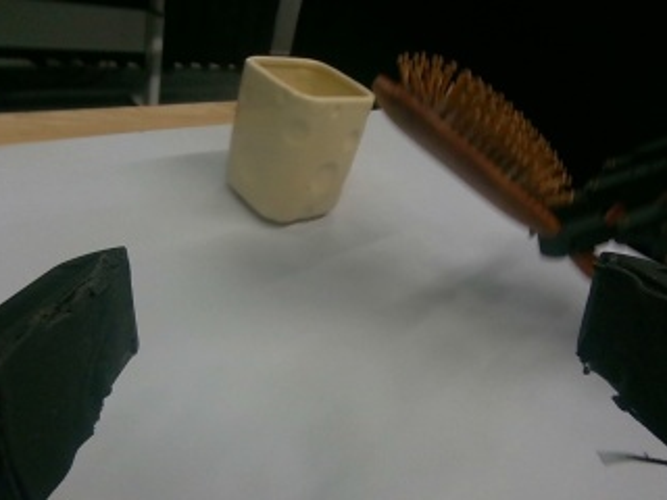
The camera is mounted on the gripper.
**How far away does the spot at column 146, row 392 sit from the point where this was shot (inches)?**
8.7 in.

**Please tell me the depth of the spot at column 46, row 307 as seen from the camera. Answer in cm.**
6.5 cm.

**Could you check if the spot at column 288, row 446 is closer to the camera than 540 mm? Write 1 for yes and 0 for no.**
1

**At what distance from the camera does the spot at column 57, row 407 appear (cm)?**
6.5 cm.

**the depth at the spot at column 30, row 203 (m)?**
0.301 m.

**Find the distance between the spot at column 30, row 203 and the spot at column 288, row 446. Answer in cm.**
24.2 cm.

